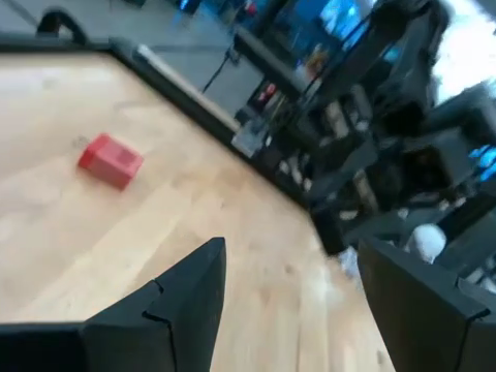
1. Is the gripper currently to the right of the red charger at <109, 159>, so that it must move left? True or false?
true
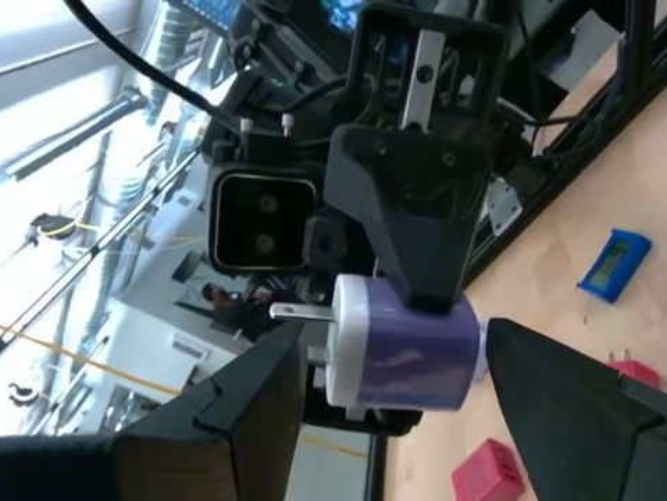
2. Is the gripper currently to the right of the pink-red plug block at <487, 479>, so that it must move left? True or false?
false
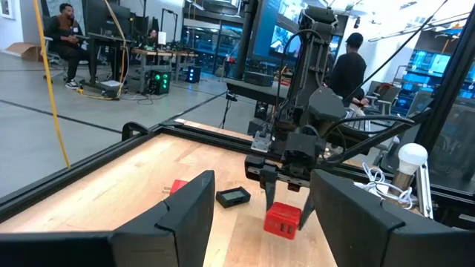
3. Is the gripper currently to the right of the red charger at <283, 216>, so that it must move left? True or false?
false
